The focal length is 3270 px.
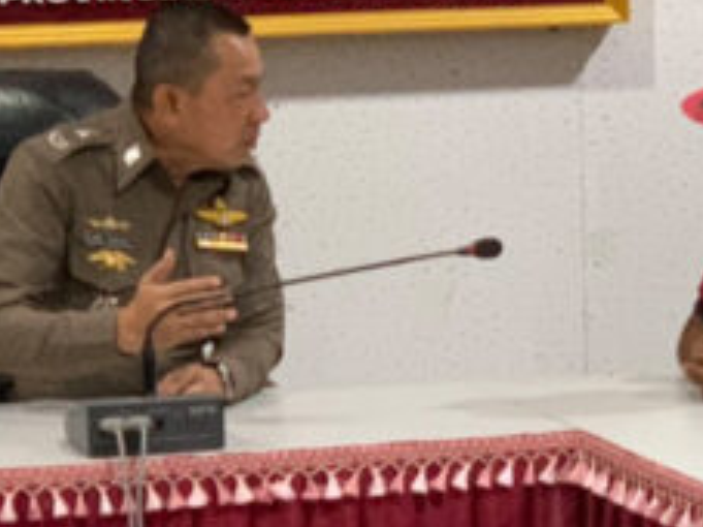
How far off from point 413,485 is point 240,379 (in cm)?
40

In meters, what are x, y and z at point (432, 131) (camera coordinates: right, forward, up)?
(0.14, 5.71, 0.23)

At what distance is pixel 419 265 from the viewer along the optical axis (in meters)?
5.74

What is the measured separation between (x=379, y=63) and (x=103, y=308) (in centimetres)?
150

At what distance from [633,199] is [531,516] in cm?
177

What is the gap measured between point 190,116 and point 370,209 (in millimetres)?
1429

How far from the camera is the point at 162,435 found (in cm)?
401

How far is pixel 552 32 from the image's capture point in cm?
573

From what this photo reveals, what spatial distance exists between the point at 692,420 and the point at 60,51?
5.63 feet

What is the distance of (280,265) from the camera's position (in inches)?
222

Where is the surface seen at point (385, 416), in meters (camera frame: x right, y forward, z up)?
(0.04, 4.29, -0.20)

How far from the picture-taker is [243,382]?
14.3ft

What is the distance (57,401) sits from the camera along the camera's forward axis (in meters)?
4.44

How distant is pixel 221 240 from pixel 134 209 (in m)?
0.12

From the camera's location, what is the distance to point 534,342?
5828mm

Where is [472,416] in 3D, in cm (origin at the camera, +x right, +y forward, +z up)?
(16, 429, -20)

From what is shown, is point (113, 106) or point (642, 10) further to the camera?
point (642, 10)

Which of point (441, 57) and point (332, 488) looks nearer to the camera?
point (332, 488)

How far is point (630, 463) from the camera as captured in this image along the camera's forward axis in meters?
3.94

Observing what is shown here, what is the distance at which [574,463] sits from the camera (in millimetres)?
4113
